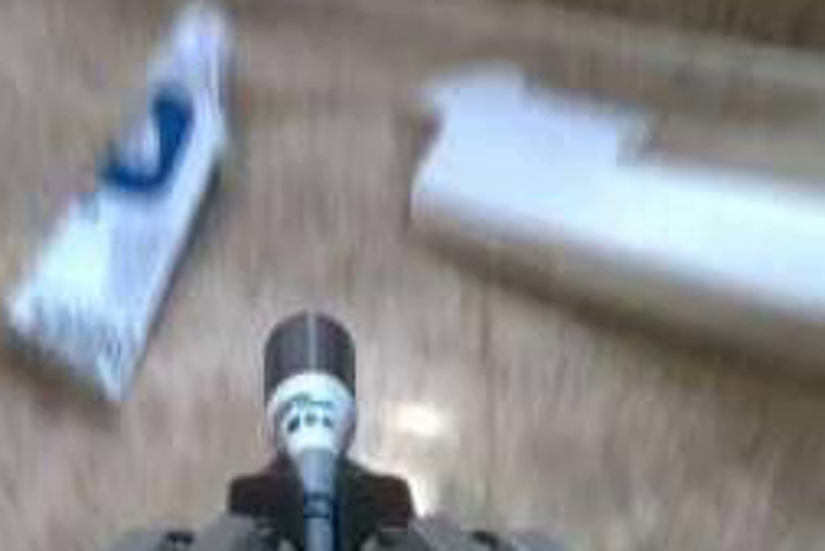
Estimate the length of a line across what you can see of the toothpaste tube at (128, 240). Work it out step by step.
True size: about 11.5 cm
Edges: (57, 362), (224, 78)
Size in the image = sqrt((224 - 57)^2 + (362 - 78)^2) = 329 px
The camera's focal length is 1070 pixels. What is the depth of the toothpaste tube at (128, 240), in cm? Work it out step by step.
Distance from the camera = focal length * true size / size in the image = 1070 * 11.5 / 329 = 37.4 cm
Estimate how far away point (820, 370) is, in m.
0.297
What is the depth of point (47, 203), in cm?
39.3
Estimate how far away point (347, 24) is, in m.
0.474
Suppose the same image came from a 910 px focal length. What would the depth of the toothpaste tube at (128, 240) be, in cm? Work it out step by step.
Distance from the camera = focal length * true size / size in the image = 910 * 11.5 / 329 = 31.8 cm
